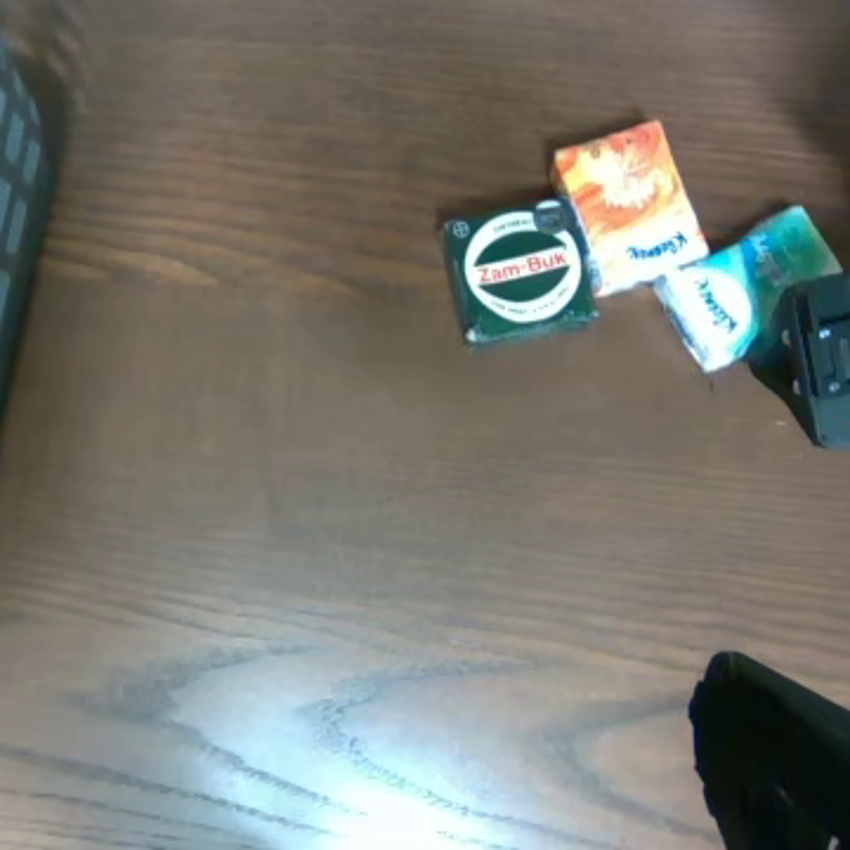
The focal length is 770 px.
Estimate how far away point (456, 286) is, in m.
0.376
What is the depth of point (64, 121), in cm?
42.3
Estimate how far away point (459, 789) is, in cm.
36.8
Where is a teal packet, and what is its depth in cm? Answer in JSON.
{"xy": [718, 296], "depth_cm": 35.6}
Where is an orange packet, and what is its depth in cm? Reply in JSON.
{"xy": [619, 178], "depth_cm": 37.1}
